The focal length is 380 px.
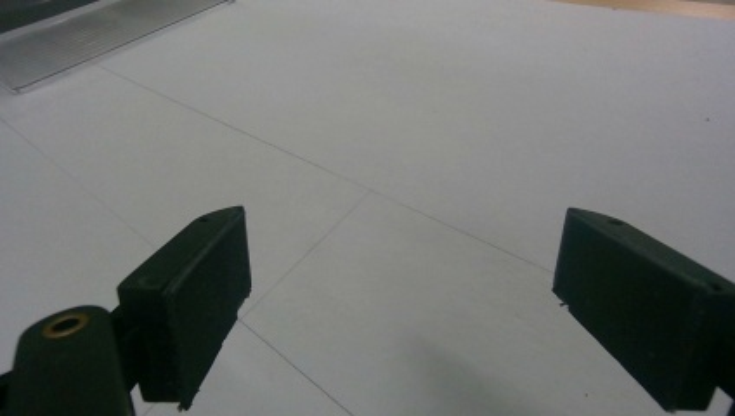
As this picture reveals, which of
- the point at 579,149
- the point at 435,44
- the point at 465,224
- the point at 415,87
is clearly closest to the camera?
the point at 465,224

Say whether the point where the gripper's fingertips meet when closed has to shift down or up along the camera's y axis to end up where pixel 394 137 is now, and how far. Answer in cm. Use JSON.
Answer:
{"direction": "up", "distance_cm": 5.0}

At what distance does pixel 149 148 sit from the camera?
259 mm

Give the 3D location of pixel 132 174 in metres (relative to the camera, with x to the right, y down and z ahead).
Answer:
(-0.151, -0.021, 0.241)

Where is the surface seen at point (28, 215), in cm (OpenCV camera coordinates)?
(-20.2, 0.5, 22.3)

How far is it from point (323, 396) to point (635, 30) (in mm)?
355

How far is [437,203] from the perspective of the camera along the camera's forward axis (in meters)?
0.196

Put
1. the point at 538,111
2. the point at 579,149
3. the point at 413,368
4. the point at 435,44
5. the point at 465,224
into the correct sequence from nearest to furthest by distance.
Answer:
the point at 413,368
the point at 465,224
the point at 579,149
the point at 538,111
the point at 435,44

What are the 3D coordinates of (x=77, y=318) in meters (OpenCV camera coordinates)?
(-0.048, 0.018, 0.062)

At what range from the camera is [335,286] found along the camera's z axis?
0.168 metres

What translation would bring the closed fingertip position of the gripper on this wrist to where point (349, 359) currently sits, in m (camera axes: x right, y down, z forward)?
(-0.016, 0.052, 0.032)

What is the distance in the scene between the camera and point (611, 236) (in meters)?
0.079

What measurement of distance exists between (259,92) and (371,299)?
0.675 feet

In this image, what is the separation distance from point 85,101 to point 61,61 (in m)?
0.108

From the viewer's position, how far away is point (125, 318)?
6.2 centimetres

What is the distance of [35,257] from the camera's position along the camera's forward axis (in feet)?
0.655

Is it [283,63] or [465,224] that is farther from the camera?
[283,63]

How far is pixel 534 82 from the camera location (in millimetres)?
265

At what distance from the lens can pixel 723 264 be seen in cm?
15.5

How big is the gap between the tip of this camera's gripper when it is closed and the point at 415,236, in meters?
0.072

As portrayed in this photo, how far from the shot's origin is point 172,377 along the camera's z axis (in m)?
0.065

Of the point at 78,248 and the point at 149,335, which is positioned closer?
the point at 149,335

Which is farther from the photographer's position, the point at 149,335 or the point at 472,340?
the point at 472,340

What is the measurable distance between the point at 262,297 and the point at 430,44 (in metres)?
0.258

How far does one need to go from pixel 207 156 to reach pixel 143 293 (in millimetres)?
202

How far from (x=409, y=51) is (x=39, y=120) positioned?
30.6 centimetres

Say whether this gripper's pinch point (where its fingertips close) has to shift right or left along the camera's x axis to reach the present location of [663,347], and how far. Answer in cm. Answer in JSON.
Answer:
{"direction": "right", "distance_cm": 4.5}
